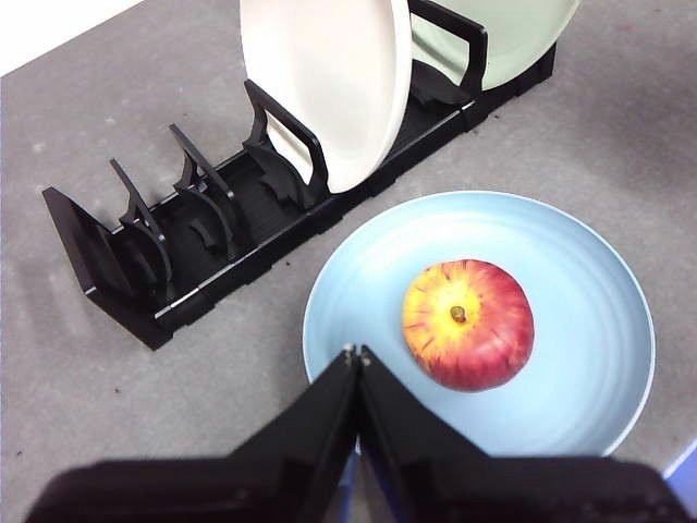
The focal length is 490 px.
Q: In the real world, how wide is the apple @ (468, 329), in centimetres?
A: 6.6 centimetres
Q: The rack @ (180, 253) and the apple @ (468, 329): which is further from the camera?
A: the rack
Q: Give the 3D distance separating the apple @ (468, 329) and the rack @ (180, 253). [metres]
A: 0.242 metres
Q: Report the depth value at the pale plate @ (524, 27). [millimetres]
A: 376 millimetres
